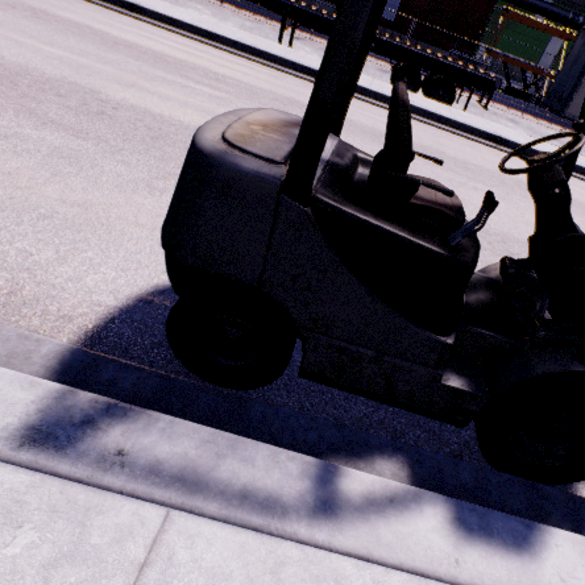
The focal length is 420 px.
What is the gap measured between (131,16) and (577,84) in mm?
13662

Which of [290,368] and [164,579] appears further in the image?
[290,368]

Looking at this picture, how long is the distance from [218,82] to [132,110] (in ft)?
10.1

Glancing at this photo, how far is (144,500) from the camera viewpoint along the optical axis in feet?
4.69

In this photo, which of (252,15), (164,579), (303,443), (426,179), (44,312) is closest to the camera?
(164,579)

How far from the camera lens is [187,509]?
1.42m

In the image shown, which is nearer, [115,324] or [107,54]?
[115,324]

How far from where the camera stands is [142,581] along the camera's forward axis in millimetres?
1243

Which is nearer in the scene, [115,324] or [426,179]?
[426,179]

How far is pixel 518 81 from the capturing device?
32934 millimetres

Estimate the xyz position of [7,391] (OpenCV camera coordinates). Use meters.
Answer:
(-1.01, 0.36, 1.64)

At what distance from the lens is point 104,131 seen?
15.4 feet

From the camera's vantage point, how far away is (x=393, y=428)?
2.24 m

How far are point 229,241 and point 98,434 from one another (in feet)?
2.81

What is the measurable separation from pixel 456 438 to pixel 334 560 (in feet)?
3.96

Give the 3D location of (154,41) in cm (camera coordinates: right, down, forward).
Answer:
(-281, -529, 954)

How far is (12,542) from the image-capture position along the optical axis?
50.2 inches

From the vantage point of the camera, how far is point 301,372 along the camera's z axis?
81.3 inches

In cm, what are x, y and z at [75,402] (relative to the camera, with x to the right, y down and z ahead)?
(-79, 41, 166)

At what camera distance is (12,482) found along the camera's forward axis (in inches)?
55.4

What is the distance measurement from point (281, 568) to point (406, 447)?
96 cm

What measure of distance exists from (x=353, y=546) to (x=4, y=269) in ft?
7.89

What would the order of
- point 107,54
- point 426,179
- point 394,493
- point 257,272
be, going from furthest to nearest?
point 107,54, point 426,179, point 257,272, point 394,493
